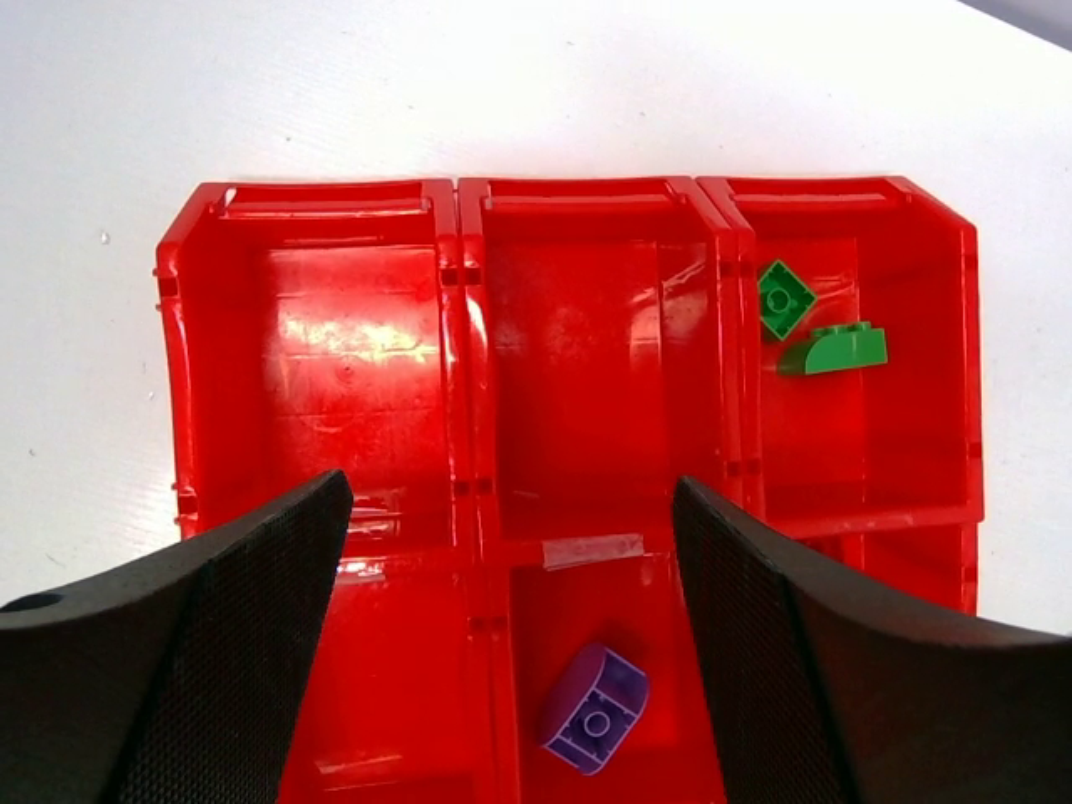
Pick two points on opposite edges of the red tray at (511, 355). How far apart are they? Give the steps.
Physical size ≈ 35.9 cm
Edges: (178, 494), (980, 488)
Apparent size = sqrt((980 - 178)^2 + (494 - 488)^2) = 802 px
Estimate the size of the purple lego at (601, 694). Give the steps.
Physical size ≈ 6.0 cm
Edges: (558, 756), (626, 660)
Apparent size = sqrt((626 - 558)^2 + (756 - 660)^2) = 118 px
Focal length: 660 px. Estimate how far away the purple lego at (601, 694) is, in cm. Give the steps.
Depth = focal length * physical size / apparent size = 660 * 6.0 / 118 = 33.6 cm
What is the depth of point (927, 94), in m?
0.377
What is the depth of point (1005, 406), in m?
0.398
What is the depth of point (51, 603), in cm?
7.6
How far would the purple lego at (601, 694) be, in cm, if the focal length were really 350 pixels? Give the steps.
Depth = focal length * physical size / apparent size = 350 * 6.0 / 118 = 17.8 cm
